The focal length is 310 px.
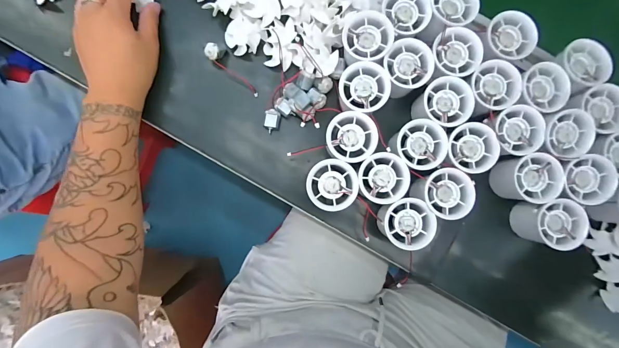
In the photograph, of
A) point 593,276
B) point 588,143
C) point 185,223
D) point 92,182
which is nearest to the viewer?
point 92,182

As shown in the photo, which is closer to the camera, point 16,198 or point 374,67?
point 374,67

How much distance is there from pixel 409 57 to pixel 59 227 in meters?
0.403

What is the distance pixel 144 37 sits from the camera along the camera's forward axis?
0.358 metres

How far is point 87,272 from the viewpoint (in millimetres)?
291

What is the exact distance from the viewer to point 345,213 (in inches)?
15.38

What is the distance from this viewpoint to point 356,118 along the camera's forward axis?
0.349 m

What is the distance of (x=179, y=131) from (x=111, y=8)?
0.149 meters

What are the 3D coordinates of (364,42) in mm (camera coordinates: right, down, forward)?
(64, -151, 354)

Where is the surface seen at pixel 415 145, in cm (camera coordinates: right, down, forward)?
(12.2, -3.3, 35.4)

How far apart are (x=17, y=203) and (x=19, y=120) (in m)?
0.172

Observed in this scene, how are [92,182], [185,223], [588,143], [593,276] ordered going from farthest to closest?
[185,223] > [593,276] > [588,143] > [92,182]

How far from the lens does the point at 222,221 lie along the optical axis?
1.067 meters

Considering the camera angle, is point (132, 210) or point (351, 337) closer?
point (132, 210)

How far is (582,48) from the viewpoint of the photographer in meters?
0.357

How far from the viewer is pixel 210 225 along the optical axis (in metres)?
1.074

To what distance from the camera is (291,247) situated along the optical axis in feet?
1.637

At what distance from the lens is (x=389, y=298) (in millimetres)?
545

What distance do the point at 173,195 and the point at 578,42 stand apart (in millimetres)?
1082

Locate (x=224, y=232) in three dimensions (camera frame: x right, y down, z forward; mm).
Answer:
(-297, 204, 1072)

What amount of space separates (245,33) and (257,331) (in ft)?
1.324

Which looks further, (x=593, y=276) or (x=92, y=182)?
(x=593, y=276)

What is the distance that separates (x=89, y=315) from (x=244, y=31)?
33.5cm
